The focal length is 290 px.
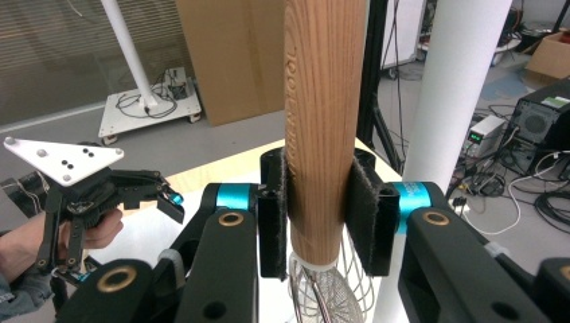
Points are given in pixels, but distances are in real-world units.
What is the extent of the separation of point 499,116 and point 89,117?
111.63 inches

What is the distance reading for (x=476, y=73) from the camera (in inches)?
3.70

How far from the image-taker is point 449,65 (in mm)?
95

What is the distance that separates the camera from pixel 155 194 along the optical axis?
1.163ft

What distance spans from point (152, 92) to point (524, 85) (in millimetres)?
2706

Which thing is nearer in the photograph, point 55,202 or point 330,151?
point 330,151

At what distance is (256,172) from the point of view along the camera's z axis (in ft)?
2.027

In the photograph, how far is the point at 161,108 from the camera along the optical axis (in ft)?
6.744

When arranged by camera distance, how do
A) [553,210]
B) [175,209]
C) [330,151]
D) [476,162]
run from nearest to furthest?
[330,151] < [175,209] < [553,210] < [476,162]

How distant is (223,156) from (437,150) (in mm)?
1638

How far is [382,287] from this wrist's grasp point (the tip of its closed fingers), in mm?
118

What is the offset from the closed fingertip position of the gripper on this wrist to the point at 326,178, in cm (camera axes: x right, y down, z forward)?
(0.4, -0.1, -2.0)

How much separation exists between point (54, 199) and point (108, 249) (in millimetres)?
231

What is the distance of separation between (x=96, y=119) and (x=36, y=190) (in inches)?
34.96

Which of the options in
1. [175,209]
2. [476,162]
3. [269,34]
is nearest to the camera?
[175,209]

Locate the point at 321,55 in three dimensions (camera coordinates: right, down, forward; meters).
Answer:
(0.010, -0.027, 0.077)

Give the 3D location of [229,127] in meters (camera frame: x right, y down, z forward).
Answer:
(-0.369, -0.222, 1.938)

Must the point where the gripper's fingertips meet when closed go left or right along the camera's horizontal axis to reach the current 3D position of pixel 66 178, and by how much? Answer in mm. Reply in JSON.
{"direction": "left", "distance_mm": 224}

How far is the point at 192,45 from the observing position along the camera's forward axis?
1.640 m

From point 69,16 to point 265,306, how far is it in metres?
2.413

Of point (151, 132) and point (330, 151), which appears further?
point (151, 132)

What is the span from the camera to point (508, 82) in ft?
6.934

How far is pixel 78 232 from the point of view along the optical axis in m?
0.292

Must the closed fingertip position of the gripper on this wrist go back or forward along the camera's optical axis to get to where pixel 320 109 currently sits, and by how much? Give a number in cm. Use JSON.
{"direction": "back", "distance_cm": 3.0}

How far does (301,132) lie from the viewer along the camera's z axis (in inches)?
3.43

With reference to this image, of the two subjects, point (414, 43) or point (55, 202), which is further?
point (414, 43)

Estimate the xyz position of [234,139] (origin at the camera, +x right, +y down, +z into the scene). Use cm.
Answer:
(-31.4, -13.4, 182.4)
